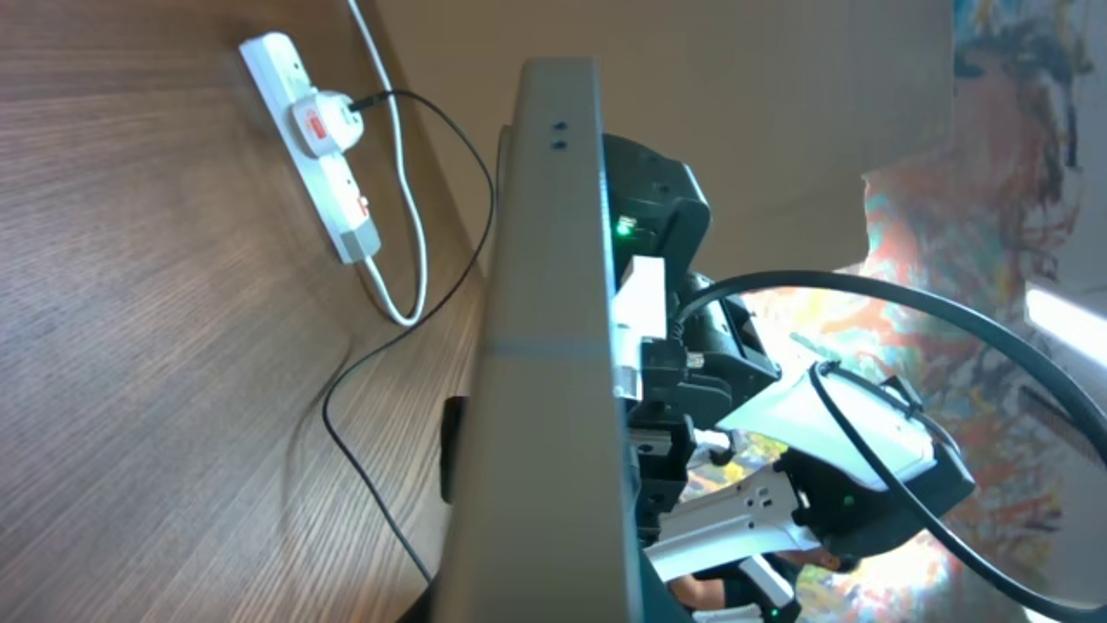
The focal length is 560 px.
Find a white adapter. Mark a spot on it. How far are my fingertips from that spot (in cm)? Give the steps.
Where the fingertips would meet: pixel (548, 511), depth ≈ 9.5 cm
White adapter: pixel (320, 128), depth ≈ 46.3 cm
Forward = object depth - fingertip depth = 46.3 - 9.5 = 36.8 cm
Right of the fingertips ≈ -19.3 cm
Down from the fingertips ≈ -18.6 cm
Straight-line distance = sqrt(forward^2 + right^2 + down^2) = sqrt(36.8^2 + (-19.3)^2 + (-18.6)^2) = 45.5 cm
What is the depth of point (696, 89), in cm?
83.9
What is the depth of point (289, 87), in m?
0.467
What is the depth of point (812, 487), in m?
0.443
